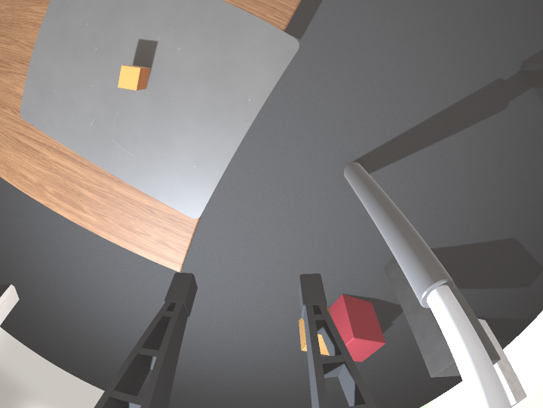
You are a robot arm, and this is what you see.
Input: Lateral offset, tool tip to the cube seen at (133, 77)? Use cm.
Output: Measured left/right from the fingertips, the cube seen at (133, 77) sits 16.2 cm left.
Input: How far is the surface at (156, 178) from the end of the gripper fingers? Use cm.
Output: Measured from the fingertips, the surface at (156, 178) is 32.1 cm away.
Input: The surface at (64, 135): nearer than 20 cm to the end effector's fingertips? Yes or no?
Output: No
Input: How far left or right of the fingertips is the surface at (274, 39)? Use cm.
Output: Seen from the wrist camera, the surface at (274, 39) is offset from the fingertips by 1.4 cm right.
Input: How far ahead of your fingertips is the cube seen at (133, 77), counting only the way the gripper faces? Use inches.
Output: The cube seen at (133, 77) lies ahead of the gripper tips, along the gripper axis, by 9.5 in.
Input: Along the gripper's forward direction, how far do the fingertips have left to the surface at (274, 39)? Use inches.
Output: The axial distance from the jaws to the surface at (274, 39) is 10.6 in.
